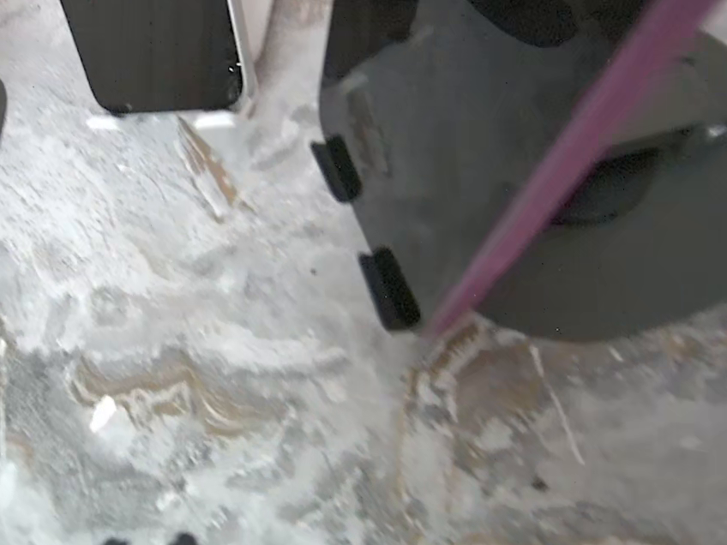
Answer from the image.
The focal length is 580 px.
For point <7, 355> and point <551, 167>, which is farther from the camera?
Point <7, 355>.

Is point <166, 110> more remote from the camera than point <671, 104>? Reply YES or NO.
YES.

Camera distance of point <672, 425>? Use mm.
Around 162 millimeters.

is point <712, 293> closer than 300 millimeters to the camera
Reply YES or NO.
YES.

what is distance of point <140, 32> to the camera
Use mm.
Around 188 millimeters.

